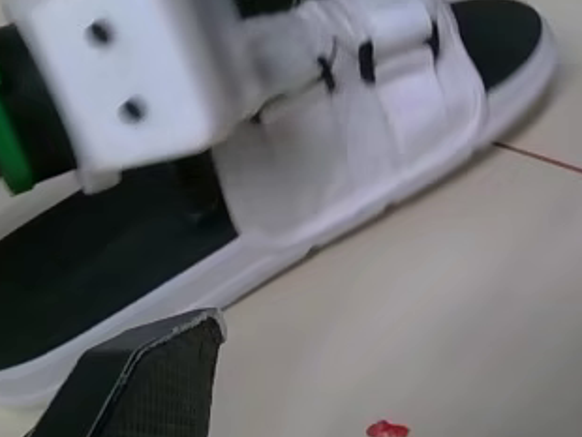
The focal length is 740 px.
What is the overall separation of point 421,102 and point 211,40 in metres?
0.097

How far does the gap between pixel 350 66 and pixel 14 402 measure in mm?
158

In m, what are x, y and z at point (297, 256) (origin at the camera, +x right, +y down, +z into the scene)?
(0.003, 0.013, 0.258)

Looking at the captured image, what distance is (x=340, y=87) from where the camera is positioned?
9.79 inches

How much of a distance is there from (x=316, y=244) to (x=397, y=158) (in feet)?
0.138

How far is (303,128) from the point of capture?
0.821 feet

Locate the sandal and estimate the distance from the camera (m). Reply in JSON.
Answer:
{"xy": [370, 89], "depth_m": 0.252}

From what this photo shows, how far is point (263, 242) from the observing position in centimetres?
25.8

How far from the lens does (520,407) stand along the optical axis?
0.190 meters

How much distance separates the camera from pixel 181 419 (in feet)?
0.287

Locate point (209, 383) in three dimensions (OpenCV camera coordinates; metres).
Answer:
(-0.011, 0.022, 0.100)

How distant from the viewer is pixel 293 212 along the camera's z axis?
258 millimetres

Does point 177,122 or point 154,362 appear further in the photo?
point 177,122

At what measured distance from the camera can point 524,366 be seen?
0.199 meters

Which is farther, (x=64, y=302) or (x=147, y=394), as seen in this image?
(x=64, y=302)

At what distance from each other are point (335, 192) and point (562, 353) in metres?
0.099

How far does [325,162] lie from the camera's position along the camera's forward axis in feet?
0.839
